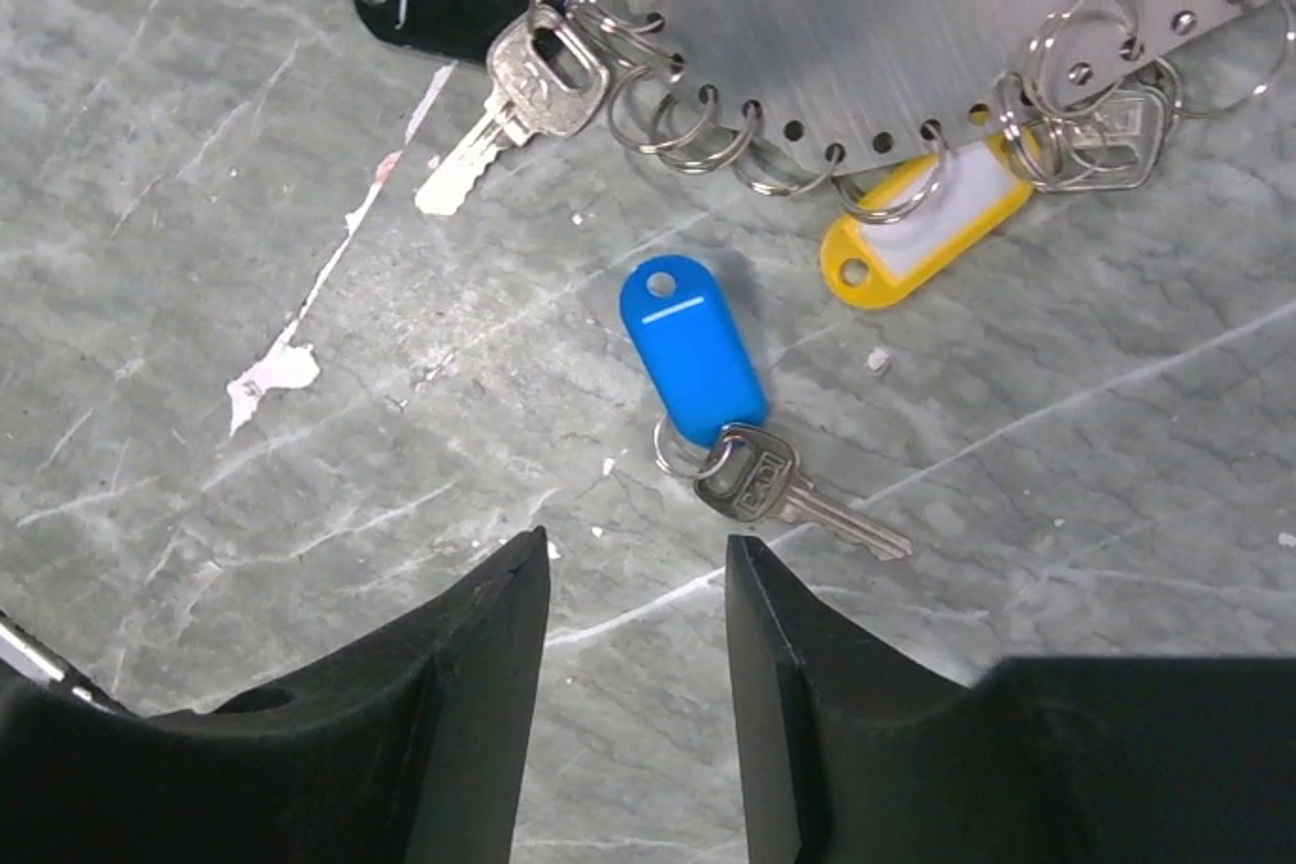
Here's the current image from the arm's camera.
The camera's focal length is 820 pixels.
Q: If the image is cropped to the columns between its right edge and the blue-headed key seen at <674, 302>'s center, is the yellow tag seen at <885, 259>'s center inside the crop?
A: Yes
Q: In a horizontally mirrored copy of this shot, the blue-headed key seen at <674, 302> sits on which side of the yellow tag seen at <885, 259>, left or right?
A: Right
